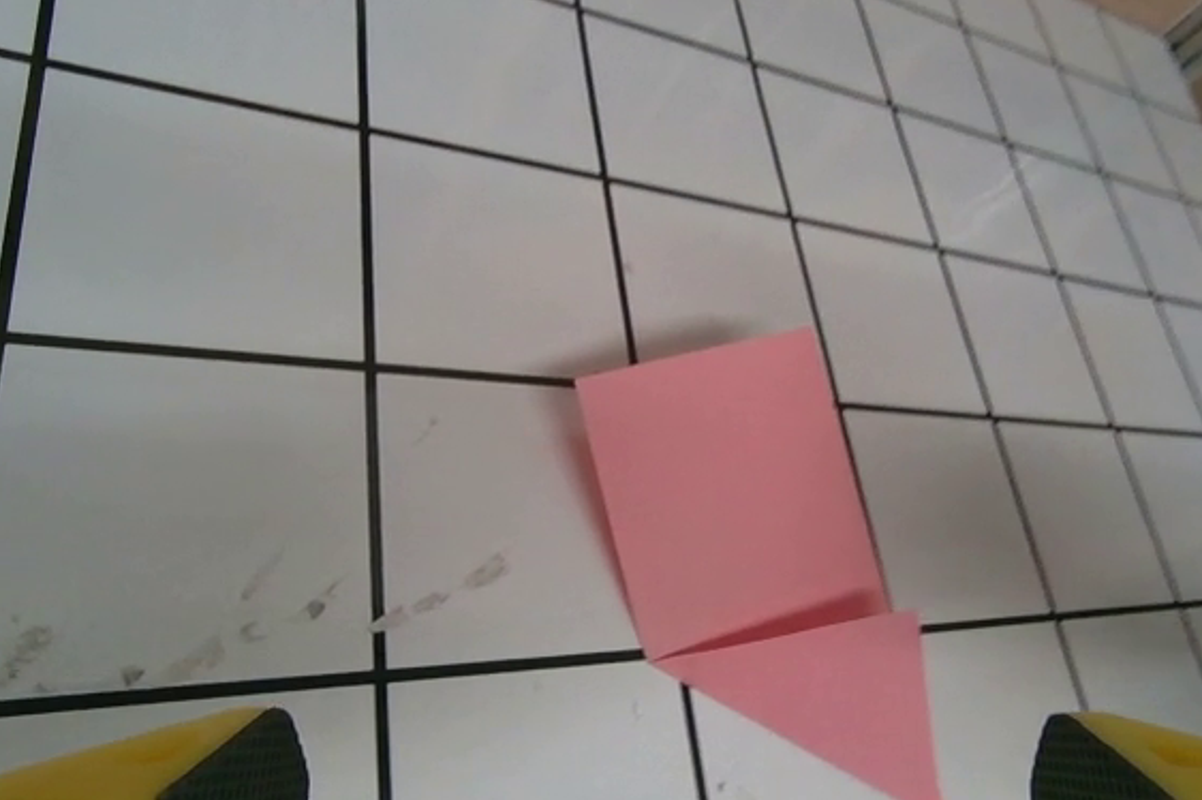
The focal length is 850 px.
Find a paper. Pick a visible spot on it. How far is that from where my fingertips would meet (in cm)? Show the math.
Where the fingertips would meet: pixel (669, 749), depth ≈ 9.4 cm
Paper: pixel (758, 602), depth ≈ 29.4 cm
Forward = object depth − fingertip depth = 29.4 − 9.4 = 20.0 cm
Right of the fingertips ≈ 3.4 cm
Down from the fingertips ≈ 2.2 cm
Distance = √(forward² + right² + down²) = √(20.0² + 3.4² + 2.2²) = 20.4 cm
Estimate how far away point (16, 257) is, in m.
0.24
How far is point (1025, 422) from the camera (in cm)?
43.4
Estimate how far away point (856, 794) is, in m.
0.30
